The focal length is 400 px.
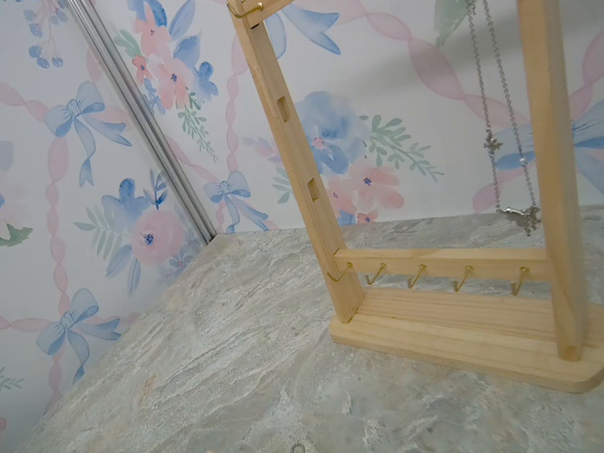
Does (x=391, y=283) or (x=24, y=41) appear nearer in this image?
(x=391, y=283)

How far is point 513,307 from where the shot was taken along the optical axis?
44.3 centimetres

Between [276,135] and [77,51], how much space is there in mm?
609

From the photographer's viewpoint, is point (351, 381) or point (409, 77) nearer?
point (351, 381)

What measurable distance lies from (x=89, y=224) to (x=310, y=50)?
1.728ft

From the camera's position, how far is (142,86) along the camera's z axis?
83.9 cm

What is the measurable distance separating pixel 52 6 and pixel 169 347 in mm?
664

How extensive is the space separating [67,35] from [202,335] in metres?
0.63

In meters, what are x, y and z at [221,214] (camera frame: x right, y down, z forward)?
(-0.198, -0.027, 0.950)

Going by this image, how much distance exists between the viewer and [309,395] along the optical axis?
448 millimetres

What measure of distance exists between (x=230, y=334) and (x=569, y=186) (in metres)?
0.44

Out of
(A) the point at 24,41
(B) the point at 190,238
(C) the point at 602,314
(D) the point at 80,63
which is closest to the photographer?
(C) the point at 602,314

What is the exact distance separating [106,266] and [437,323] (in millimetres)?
653

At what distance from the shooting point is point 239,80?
714mm

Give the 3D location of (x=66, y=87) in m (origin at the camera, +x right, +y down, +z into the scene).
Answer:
(-0.475, -0.266, 0.747)

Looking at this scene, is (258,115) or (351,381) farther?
(258,115)

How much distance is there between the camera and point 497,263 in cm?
38.2

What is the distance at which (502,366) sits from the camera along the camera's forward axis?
39.0cm

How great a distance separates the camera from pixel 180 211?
95.2cm

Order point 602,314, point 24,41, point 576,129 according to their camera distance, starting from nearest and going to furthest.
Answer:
point 602,314 → point 576,129 → point 24,41

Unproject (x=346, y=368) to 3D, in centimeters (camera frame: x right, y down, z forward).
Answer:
(4.7, 15.2, 46.4)

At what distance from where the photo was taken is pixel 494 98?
558 mm

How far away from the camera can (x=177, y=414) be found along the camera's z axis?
496 millimetres
